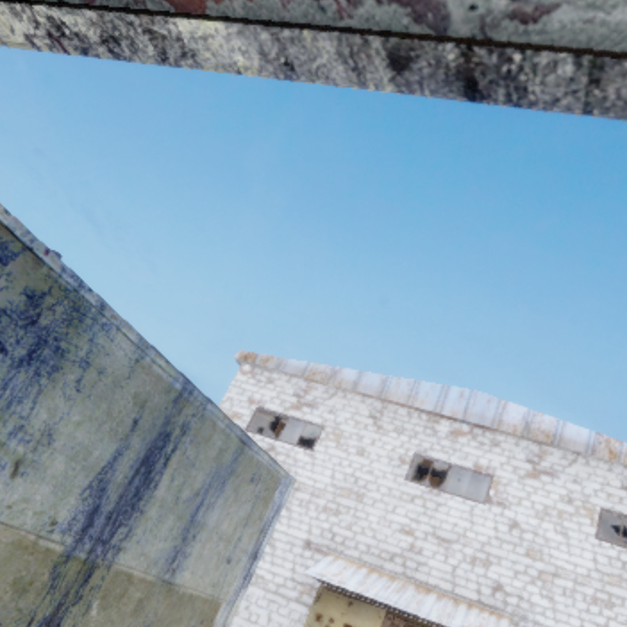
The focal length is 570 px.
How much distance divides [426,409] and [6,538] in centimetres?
1897

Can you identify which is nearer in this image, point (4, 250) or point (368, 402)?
point (4, 250)

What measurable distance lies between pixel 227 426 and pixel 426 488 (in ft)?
56.8

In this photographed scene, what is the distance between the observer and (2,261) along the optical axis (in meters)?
1.81

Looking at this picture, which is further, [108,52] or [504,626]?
[504,626]

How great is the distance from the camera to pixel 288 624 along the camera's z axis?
17.5m

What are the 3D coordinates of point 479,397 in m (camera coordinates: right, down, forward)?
(6.06, 3.08, 19.68)

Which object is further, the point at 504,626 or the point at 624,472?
the point at 624,472

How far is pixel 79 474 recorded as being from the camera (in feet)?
6.98

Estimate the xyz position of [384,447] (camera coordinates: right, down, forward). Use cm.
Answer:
(265, 485, 1993)

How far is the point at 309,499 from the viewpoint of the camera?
19614mm

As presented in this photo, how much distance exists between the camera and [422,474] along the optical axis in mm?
27906

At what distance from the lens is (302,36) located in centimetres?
85

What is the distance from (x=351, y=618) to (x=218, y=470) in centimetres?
1595

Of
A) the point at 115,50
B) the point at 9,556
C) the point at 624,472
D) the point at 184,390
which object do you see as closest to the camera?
the point at 115,50

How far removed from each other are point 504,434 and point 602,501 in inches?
151

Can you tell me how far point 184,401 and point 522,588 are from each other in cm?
1720

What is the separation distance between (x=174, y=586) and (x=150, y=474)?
0.62m

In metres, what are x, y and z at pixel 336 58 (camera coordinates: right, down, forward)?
(0.04, -0.36, 0.85)

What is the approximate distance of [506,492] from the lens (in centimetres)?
1781

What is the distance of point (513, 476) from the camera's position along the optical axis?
59.2ft

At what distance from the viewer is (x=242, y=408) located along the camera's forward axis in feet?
73.7

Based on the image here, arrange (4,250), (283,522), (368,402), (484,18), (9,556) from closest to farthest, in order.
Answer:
(484,18)
(4,250)
(9,556)
(283,522)
(368,402)
